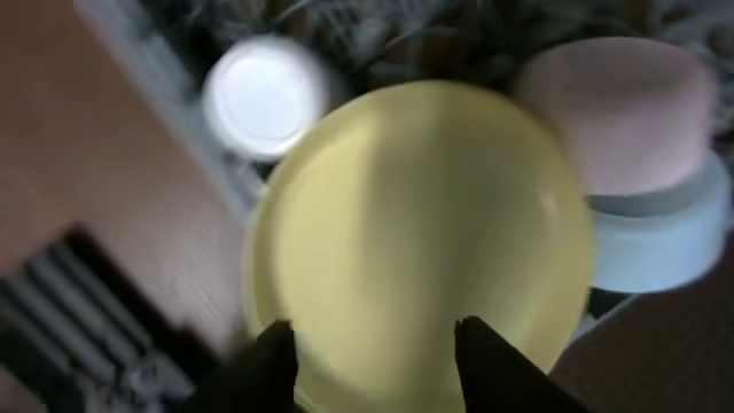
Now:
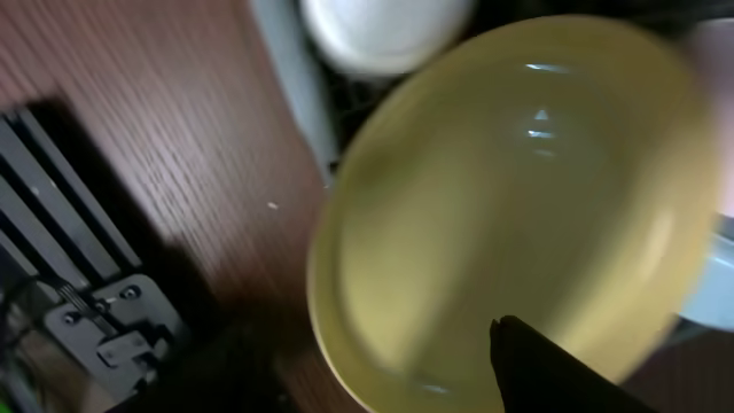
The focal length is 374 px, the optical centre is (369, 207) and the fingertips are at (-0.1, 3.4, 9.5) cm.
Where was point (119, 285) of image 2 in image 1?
[140, 366]
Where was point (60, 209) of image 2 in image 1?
[89, 312]
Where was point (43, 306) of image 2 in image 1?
[84, 395]
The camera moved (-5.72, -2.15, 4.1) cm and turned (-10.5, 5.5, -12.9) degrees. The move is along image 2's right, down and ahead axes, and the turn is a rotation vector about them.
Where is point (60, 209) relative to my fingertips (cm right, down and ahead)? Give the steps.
In image 1: (89, 312)
Lens distortion: small
Without the rotation = (89, 312) rotated by (10.5, -5.5, 12.9) degrees = (25, 175)
Parallax in x = 25 - 60 = -35 px
Pixels from centre = 25 - 369 = -344 px
Depth = (focal length * move right - pixels from centre * move ahead) / parallax = (374 * (-5.72) - (-344) * 4.1) / (-35) = (-2139.28 - (-1410.4)) / (-35) = -728.88 / (-35) = 20.8 cm
Right of the camera ~ -17.5 cm
Down from the camera ~ 0.1 cm
From the fingertips = (right, down, depth) - fingertips = (-17.5, 0.1, 20.8) - (-0.1, 3.4, 9.5) = (-17.4, -3.3, 11.3) cm
Between the fingers? no
